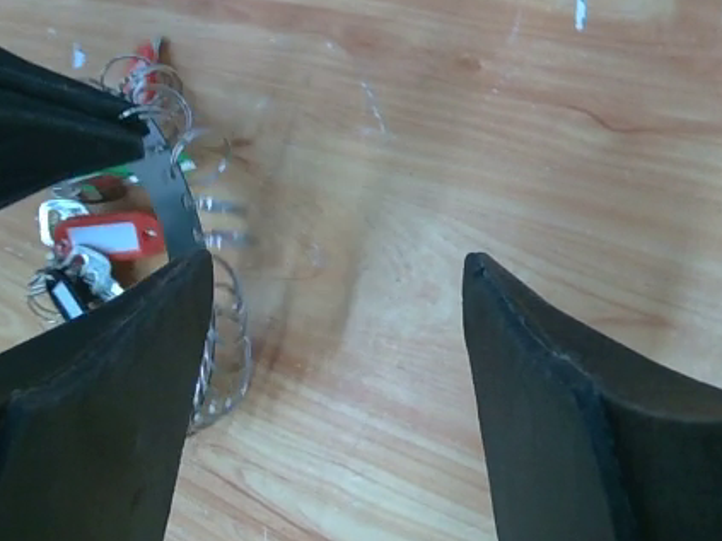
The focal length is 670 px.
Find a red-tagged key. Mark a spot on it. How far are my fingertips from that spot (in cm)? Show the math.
Where the fingertips would meet: pixel (334, 269), depth: about 14.9 cm
Red-tagged key: pixel (123, 236), depth: about 29.3 cm
Ahead = object depth - fingertip depth = 29.3 - 14.9 = 14.4 cm
Right of the fingertips: about -9.9 cm
Down from the fingertips: about 0.5 cm
Total distance = sqrt(ahead^2 + right^2 + down^2) = sqrt(14.4^2 + (-9.9)^2 + 0.5^2) = 17.5 cm
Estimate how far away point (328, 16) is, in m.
0.29
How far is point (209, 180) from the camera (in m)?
0.30
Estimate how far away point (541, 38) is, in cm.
25.0
